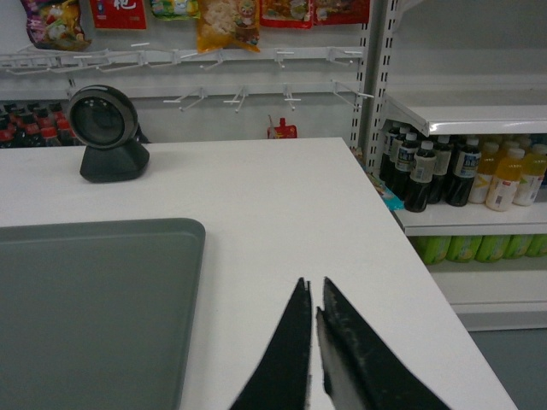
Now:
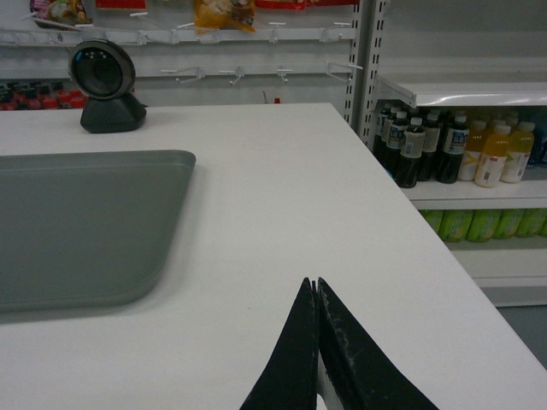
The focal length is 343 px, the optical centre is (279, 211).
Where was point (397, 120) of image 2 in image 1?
[407, 142]
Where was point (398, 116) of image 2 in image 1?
[408, 138]
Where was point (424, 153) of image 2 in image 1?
[434, 176]
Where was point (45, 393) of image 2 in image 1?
out of view
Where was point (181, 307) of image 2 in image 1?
out of view
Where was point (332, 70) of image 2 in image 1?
[339, 89]
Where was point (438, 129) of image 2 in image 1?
[449, 152]
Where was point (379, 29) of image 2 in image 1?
[388, 47]
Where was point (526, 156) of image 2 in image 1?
[539, 179]
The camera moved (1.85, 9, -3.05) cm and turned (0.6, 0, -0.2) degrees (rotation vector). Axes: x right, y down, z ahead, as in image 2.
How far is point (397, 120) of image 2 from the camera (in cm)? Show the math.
In image 1: (407, 142)
Lens distortion: small
Corrected for the turn = (407, 142) rotated by (-0.6, 0, 0.2) degrees = (407, 146)
Disparity in y = 146 - 120 = 26 px
Pixels from centre = 146 - 211 = -65 px
Depth = (focal length × move down - pixels from centre × move ahead) / disparity = (343 × 9 - (-65) × (-3.05)) / 26 = (3087 - 198.25) / 26 = 2888.75 / 26 = 111.1 cm
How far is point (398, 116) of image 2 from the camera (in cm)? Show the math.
In image 1: (408, 138)
Lens distortion: small
Corrected for the turn = (408, 138) rotated by (-0.6, 0, 0.2) degrees = (408, 142)
Disparity in y = 142 - 116 = 26 px
Pixels from centre = 142 - 211 = -69 px
Depth = (focal length × move down - pixels from centre × move ahead) / disparity = (343 × 9 - (-69) × (-3.05)) / 26 = (3087 - 210.45) / 26 = 2876.55 / 26 = 110.6 cm
